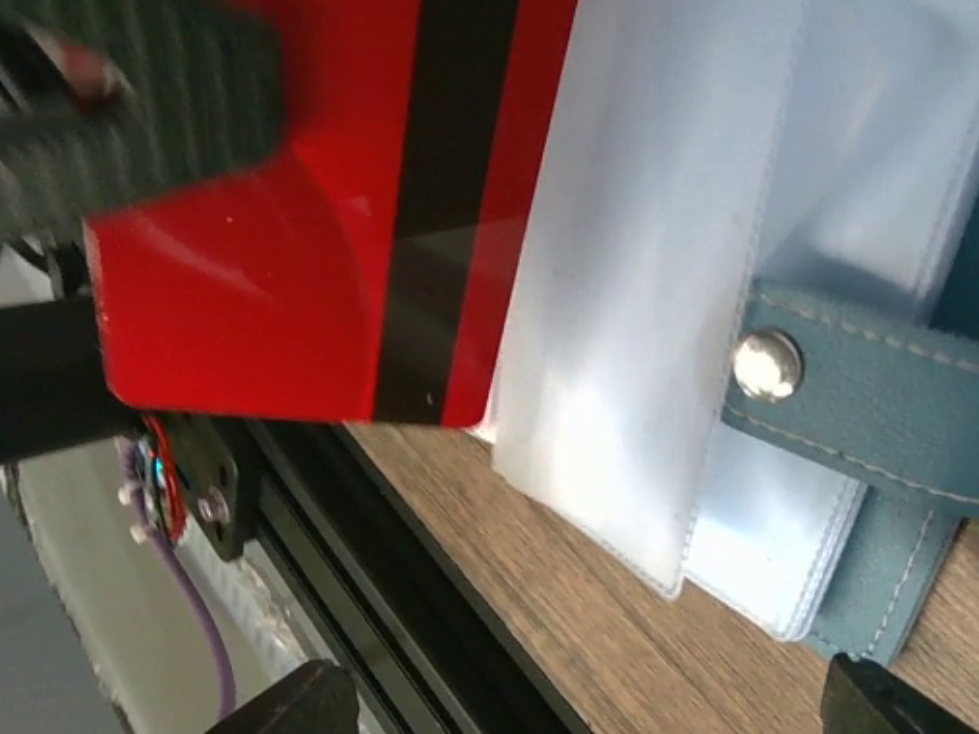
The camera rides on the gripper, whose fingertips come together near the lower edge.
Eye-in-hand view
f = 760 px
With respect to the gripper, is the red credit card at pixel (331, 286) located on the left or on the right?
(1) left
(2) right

1

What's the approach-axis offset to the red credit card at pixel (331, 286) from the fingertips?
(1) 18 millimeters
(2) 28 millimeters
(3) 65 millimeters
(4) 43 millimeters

2

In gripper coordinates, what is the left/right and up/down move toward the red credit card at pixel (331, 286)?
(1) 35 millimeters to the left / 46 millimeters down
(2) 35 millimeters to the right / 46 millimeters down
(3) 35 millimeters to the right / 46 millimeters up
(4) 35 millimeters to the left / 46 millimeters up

4

